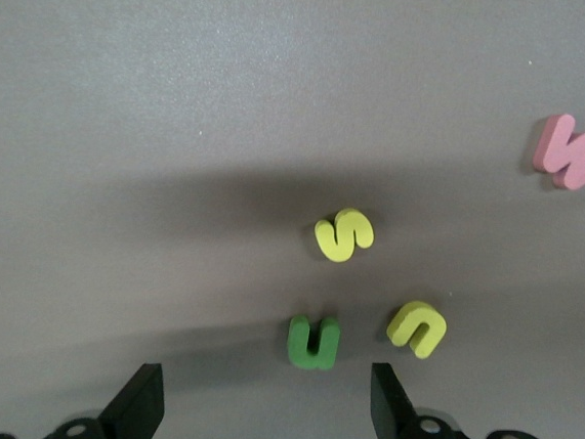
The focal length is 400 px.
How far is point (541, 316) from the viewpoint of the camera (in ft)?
0.658

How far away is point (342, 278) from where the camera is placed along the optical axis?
186 millimetres

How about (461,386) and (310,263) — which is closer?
(310,263)

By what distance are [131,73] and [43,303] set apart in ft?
0.357

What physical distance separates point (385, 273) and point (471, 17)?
116mm

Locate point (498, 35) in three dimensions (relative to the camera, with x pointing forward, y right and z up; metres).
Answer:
(0.167, 0.087, 0.078)

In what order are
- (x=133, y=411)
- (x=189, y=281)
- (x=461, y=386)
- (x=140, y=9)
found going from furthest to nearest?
(x=461, y=386)
(x=189, y=281)
(x=140, y=9)
(x=133, y=411)

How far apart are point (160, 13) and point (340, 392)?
0.190 meters

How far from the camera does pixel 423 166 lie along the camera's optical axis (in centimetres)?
17.7

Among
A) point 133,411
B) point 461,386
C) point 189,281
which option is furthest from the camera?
point 461,386

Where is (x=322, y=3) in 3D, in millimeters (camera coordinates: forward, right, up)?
(158, 12, 86)

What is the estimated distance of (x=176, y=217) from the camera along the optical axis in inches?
6.80

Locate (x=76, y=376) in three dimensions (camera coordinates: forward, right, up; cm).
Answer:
(18.6, -10.3, -7.4)

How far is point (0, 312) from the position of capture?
0.575 feet

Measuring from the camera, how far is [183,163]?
0.168 meters

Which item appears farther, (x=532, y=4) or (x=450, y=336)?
(x=450, y=336)

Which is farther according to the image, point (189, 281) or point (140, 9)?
point (189, 281)

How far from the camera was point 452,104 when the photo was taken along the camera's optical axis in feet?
0.564

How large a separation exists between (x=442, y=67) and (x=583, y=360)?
6.80 inches

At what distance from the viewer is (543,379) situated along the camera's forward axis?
8.26 inches

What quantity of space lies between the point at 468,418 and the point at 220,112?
7.96 inches

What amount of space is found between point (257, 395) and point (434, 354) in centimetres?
9.2

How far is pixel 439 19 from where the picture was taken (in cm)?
16.4
